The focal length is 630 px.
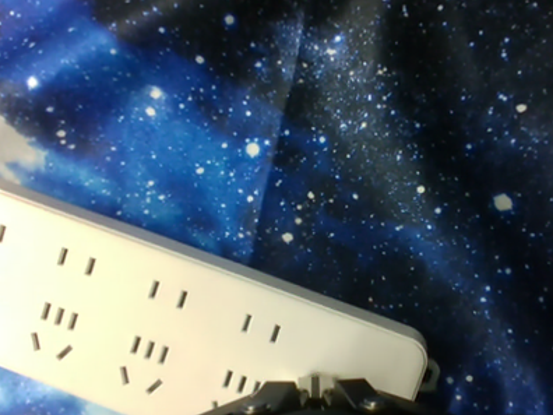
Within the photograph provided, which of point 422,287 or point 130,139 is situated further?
point 130,139

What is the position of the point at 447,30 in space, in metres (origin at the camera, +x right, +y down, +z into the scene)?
(0.074, -0.077, 0.270)

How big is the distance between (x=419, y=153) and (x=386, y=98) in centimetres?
2.8

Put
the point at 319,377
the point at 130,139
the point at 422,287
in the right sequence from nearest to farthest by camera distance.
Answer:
the point at 319,377 < the point at 422,287 < the point at 130,139

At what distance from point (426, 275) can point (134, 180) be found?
141 mm

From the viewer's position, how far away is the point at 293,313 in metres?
0.260

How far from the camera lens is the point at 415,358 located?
253 mm

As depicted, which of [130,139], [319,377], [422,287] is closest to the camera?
[319,377]

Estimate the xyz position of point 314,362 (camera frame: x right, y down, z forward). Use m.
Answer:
(0.016, 0.064, 0.259)

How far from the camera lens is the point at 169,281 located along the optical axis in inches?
10.59

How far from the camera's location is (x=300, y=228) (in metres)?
0.286

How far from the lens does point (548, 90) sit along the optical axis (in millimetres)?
262

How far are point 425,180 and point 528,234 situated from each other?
0.163ft

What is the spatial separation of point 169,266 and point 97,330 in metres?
0.043

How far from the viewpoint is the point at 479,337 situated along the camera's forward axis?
27.0 cm

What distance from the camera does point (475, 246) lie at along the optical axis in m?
0.269

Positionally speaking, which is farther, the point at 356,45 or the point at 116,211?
the point at 116,211

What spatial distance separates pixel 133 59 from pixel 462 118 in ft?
0.491

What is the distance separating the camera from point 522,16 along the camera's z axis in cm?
26.4

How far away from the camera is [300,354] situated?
10.24 inches

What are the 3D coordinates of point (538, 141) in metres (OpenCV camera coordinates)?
(0.112, -0.028, 0.263)

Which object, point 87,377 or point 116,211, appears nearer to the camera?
point 87,377

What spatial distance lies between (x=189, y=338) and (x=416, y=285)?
0.101 metres
